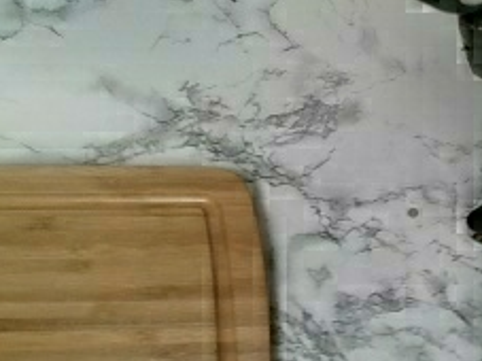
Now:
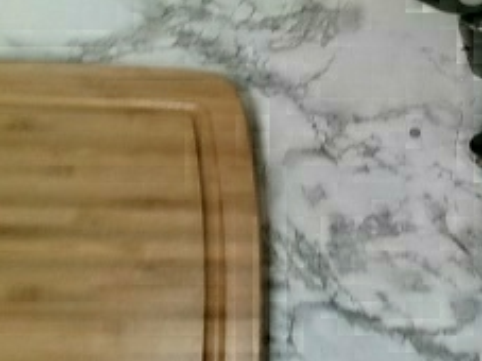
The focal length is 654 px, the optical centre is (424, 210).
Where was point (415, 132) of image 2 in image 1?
[413, 212]
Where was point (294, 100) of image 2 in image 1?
[298, 189]
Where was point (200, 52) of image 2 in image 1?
[209, 149]
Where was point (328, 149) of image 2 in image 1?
[331, 232]
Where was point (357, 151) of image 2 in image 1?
[359, 233]
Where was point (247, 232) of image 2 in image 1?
[257, 315]
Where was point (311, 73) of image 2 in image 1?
[313, 163]
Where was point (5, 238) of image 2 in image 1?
[24, 332]
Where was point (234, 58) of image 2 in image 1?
[241, 154]
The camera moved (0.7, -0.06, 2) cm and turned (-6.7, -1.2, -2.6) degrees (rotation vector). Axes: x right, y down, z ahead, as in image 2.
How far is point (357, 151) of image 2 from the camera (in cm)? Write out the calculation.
Same point in image 1: (359, 233)
Lens distortion: small
Without the rotation = (359, 233) rotated by (6.7, 1.2, 2.6) degrees = (373, 154)
Shift in x = 373 − 357 = 16 px
Pixels from centre = 373 − 424 = -51 px
Depth = (focal length × move right − pixels from centre × move ahead) / shift = (654 × 0.7 − (-51) × 2) / 16 = (457.8 − (-102)) / 16 = 559.8 / 16 = 35.0 cm
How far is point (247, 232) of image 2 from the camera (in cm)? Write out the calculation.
Same point in image 1: (257, 315)
Lens distortion: small
Without the rotation = (257, 315) rotated by (6.7, 1.2, 2.6) degrees = (270, 230)
Shift in x = 270 − 247 = 23 px
Pixels from centre = 270 − 424 = -154 px
Depth = (focal length × move right − pixels from centre × move ahead) / shift = (654 × 0.7 − (-154) × 2) / 23 = (457.8 − (-308)) / 23 = 765.8 / 23 = 33.3 cm
